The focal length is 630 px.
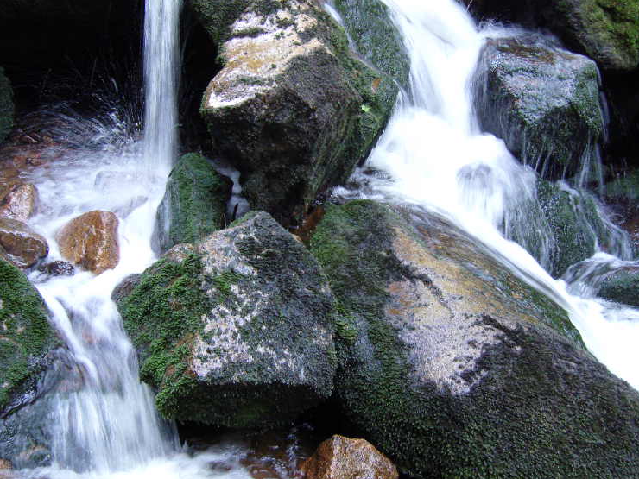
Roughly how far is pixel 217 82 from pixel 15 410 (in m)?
2.21

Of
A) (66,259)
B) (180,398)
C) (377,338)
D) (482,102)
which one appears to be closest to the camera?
(180,398)

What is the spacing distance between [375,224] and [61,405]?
2.04m

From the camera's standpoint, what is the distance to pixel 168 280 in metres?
3.29

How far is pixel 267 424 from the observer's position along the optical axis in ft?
10.4

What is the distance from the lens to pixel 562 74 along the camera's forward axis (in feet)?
19.5

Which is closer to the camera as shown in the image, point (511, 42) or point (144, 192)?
point (144, 192)

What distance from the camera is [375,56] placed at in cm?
571

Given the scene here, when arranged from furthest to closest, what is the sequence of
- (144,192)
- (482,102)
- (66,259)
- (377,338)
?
(482,102), (144,192), (66,259), (377,338)

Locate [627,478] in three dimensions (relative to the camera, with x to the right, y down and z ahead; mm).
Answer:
(1475, 1145, 3053)

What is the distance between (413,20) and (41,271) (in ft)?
15.3

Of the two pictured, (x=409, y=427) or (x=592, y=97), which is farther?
(x=592, y=97)

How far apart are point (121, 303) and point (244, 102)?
138 cm

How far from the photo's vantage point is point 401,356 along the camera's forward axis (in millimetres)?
3313

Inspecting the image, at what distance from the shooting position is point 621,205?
624cm

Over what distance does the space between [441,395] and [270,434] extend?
902 mm

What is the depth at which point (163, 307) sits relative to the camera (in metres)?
3.22

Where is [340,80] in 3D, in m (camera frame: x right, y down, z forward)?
(0.14, -1.06, 4.17)

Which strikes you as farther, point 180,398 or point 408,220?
point 408,220

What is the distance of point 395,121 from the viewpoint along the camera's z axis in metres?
5.79

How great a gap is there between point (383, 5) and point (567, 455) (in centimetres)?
462

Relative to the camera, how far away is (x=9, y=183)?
495 cm

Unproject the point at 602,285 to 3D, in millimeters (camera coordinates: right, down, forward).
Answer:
(2364, 382, 5293)
